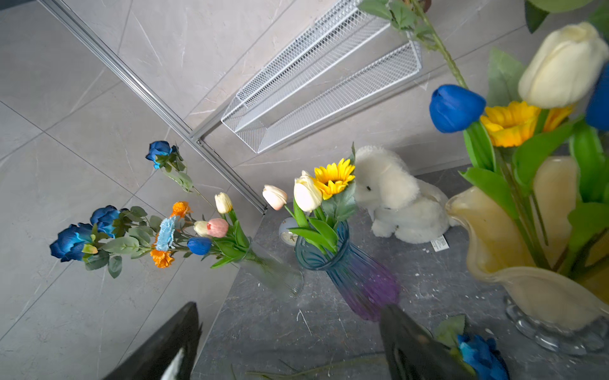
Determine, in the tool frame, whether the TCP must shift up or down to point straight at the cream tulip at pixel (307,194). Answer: The gripper should go down.
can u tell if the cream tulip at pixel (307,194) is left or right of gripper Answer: right
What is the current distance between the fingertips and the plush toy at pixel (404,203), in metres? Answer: approx 0.324 metres
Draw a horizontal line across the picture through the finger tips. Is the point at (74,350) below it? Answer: Yes.
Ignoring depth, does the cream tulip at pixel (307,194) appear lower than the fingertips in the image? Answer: No.
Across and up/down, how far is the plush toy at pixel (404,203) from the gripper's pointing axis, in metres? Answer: You'd move 0.185 metres to the right and 0.091 metres down.
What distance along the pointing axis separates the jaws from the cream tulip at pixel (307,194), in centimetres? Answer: Roughly 18.6 centimetres ahead of the tips.
